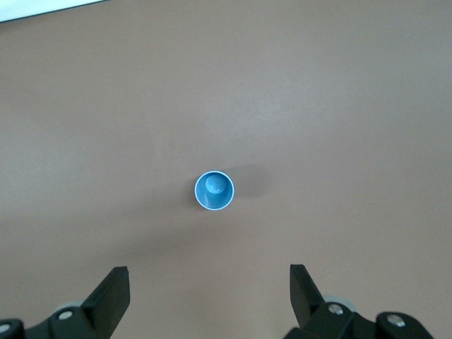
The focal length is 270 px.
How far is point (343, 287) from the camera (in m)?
0.666
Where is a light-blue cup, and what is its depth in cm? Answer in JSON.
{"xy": [214, 187], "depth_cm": 64.0}
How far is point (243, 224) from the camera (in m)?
0.654
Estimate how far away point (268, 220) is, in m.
0.652
